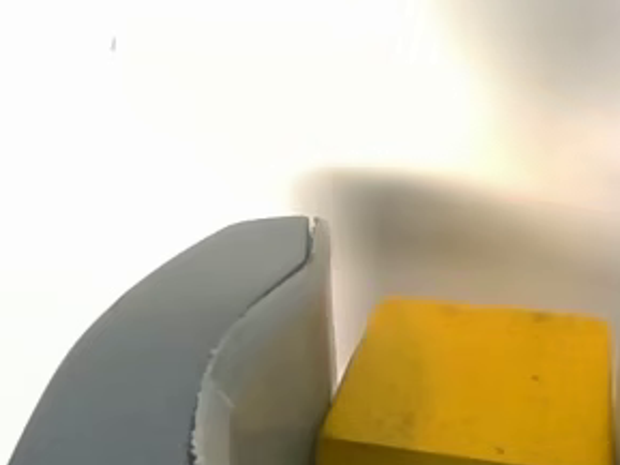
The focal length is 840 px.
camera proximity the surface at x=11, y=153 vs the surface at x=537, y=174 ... surface at x=537, y=174
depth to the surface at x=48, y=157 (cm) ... 19.1
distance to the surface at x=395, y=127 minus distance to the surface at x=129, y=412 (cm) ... 8.5
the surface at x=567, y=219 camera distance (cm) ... 16.6
